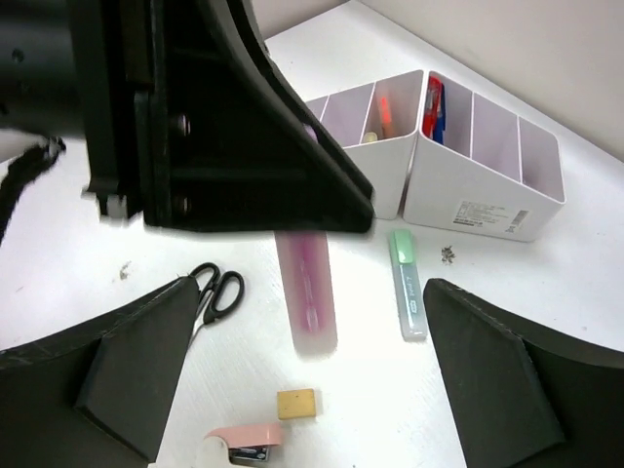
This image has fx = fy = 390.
Question: What's the green highlighter at pixel x=412, y=319's width?
Answer: About 0.9 inches.

Question: Which is closer to the camera if you compare the pink stapler at pixel x=226, y=446 and the black-handled scissors at pixel x=209, y=312?
Answer: The pink stapler.

Question: Can you estimate how long the green highlighter at pixel x=412, y=319 is?
Answer: About 4.5 inches.

